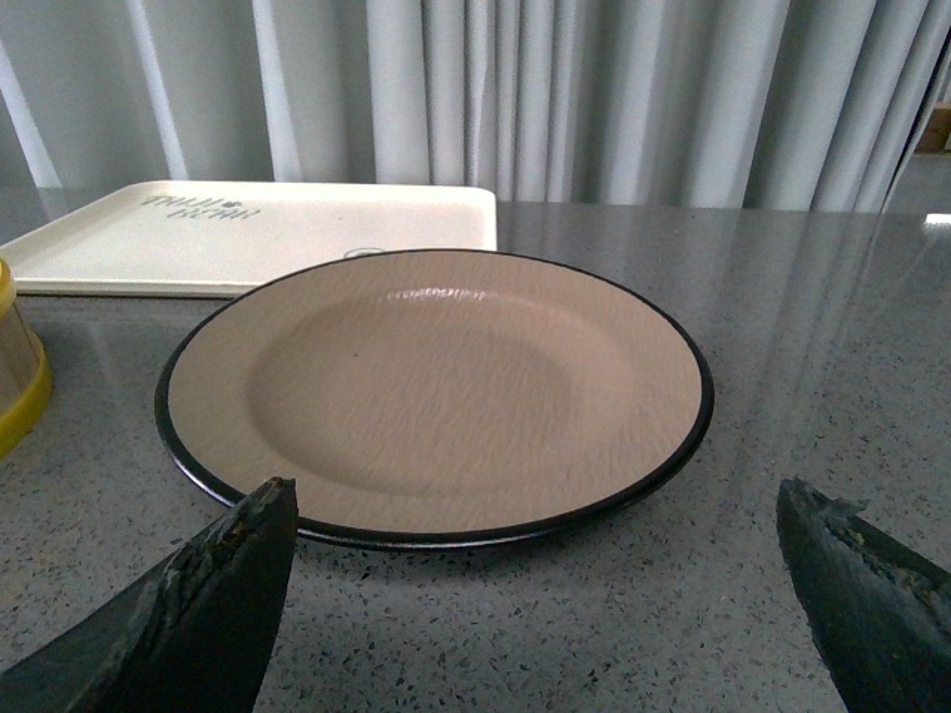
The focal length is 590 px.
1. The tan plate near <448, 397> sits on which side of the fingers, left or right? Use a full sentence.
For alignment with the tan plate near <448, 397>, the direction of travel is left.
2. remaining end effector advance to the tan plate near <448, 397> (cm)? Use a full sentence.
Looking down the gripper's axis, the fingertips are behind the tan plate near <448, 397> by 15.2 centimetres.
